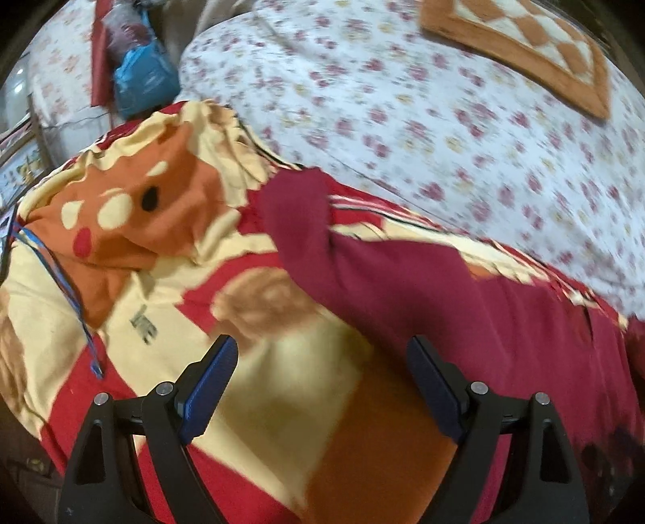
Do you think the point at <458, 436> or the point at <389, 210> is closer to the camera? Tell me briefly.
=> The point at <458, 436> is nearer the lens.
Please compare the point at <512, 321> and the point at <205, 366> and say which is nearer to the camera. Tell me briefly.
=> The point at <205, 366> is the nearer one.
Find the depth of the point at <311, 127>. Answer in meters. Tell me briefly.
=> Around 0.341 m.
